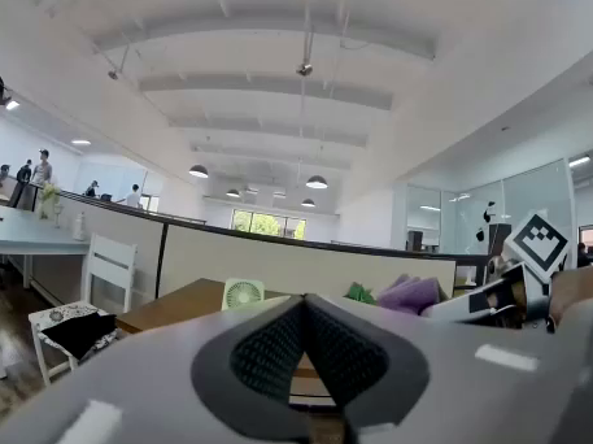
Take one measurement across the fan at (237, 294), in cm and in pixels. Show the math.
Actual span ≈ 13.2 cm
Endpoints: (223, 294), (264, 294)
Span in pixels = 264 - 223 = 41 px
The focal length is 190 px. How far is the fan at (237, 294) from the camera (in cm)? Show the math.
Depth = focal length * actual span / span in pixels = 190 * 13.2 / 41 = 61.2 cm
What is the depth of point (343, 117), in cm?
413.1
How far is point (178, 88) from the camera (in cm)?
327.5
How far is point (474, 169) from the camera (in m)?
2.939
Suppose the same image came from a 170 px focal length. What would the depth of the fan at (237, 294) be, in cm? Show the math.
Depth = focal length * actual span / span in pixels = 170 * 13.2 / 41 = 54.7 cm
